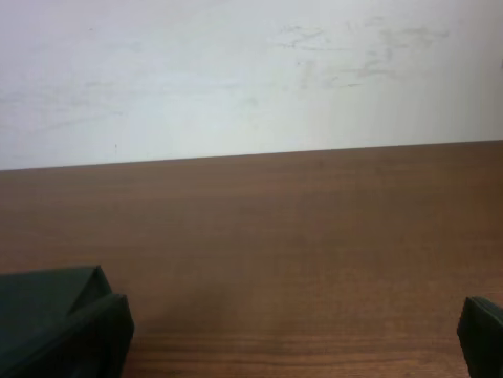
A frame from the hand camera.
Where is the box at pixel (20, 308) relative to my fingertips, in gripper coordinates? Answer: 18.5cm left, 9.6cm down, 9.9cm forward
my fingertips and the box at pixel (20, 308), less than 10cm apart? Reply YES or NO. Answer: NO
